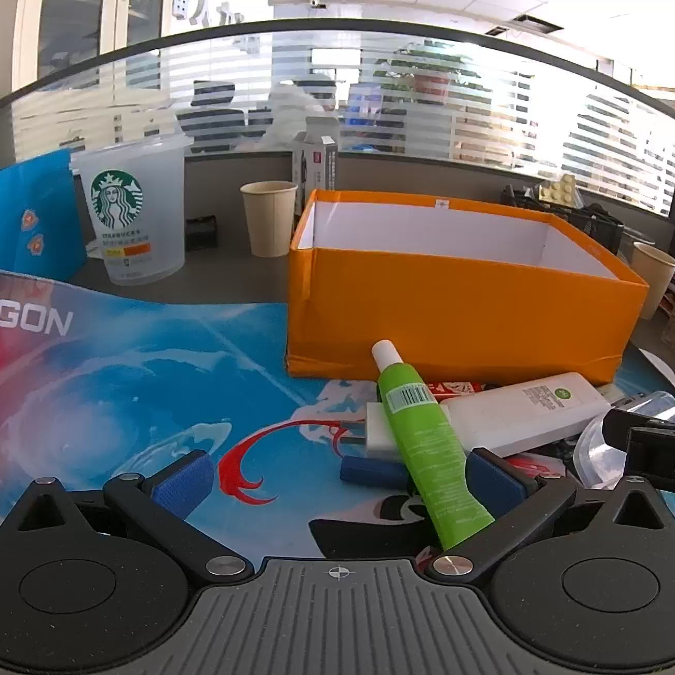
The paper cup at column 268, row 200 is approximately 6 centimeters in width.
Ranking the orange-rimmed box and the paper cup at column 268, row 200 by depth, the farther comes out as the paper cup.
